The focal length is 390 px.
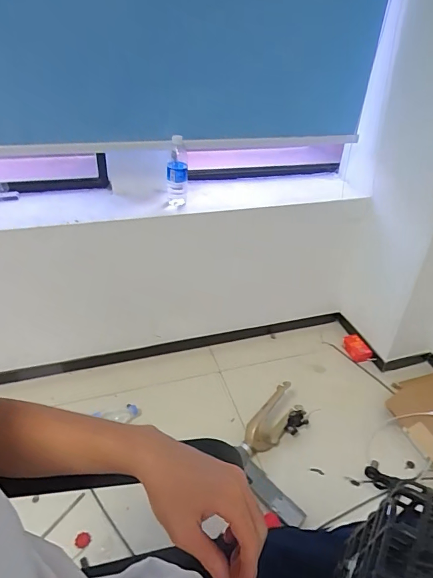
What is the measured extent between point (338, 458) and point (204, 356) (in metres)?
0.573

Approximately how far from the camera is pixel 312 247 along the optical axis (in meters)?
1.504

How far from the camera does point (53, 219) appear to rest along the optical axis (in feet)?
3.720

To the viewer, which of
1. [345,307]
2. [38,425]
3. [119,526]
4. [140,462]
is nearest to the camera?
[140,462]

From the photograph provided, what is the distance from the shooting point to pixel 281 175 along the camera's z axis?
1509 millimetres

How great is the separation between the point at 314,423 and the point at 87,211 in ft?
3.141

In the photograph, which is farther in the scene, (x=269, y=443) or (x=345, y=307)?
(x=345, y=307)

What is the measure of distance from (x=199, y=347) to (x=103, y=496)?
617 millimetres

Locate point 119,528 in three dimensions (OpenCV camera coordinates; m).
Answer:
(-0.243, 0.600, 0.975)

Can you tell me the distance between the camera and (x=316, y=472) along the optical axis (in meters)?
1.102

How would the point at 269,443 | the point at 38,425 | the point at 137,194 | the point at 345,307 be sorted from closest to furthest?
the point at 38,425
the point at 269,443
the point at 137,194
the point at 345,307

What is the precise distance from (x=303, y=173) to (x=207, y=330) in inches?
28.69

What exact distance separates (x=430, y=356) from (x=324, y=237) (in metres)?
0.592

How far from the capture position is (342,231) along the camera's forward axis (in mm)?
1493

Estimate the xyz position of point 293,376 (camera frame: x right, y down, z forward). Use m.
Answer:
(0.274, 0.312, 1.382)

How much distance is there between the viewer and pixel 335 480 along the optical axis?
1.081 m

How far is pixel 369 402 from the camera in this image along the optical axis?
130.4 cm

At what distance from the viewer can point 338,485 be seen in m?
1.072

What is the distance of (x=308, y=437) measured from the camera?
1.183 m

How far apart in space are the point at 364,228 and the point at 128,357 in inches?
40.21

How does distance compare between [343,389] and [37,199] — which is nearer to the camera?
[37,199]

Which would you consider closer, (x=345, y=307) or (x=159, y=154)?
(x=159, y=154)

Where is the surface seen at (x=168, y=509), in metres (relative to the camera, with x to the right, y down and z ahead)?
(-0.041, 0.189, 0.333)
